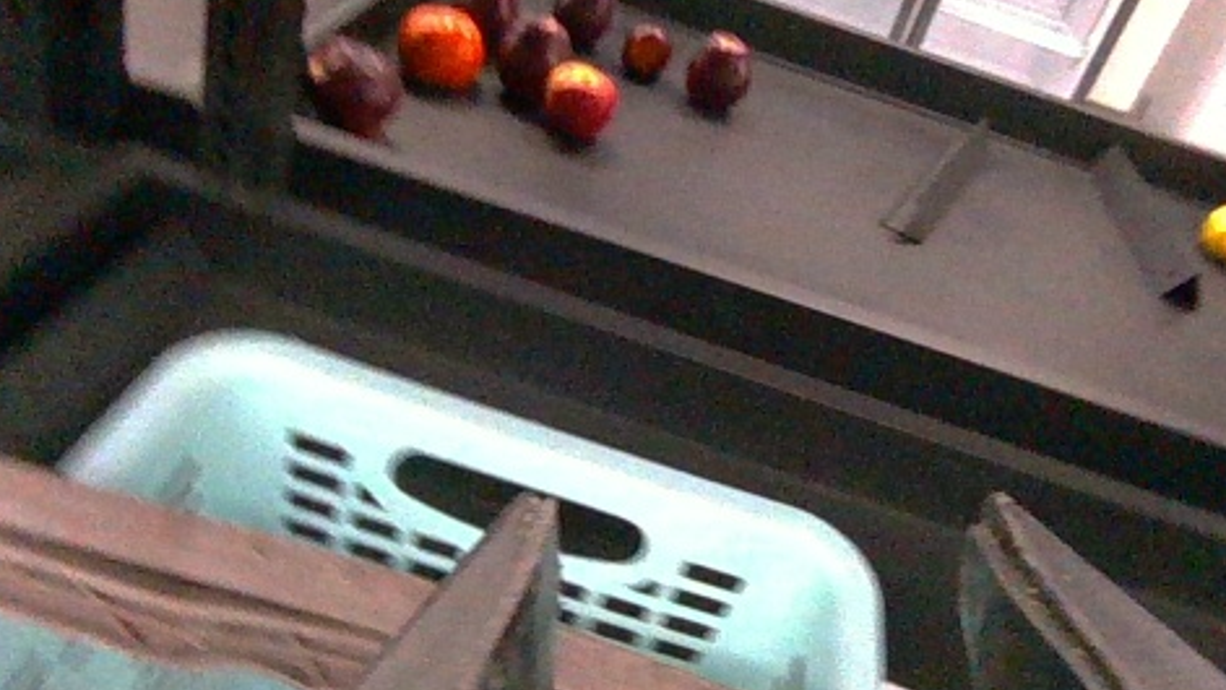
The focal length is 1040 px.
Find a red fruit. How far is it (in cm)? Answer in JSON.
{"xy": [579, 105], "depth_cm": 106.4}
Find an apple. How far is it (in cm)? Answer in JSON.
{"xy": [717, 74], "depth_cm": 122.5}
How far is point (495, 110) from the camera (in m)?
1.11
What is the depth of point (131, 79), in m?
0.79
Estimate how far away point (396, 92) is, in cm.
97.3
